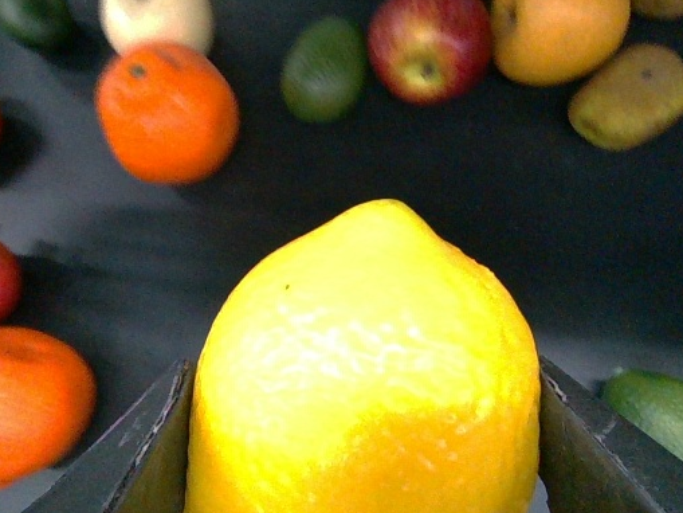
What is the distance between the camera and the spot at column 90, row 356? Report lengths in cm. 35.1
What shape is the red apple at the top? Round
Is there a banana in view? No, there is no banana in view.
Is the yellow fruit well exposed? It is overexposed in places, with bright highlights washing out its surface.
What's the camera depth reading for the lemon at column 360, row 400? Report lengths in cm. 7.8
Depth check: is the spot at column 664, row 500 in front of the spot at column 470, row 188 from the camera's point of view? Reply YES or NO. YES
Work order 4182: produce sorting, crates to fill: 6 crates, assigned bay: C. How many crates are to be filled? 6 crates
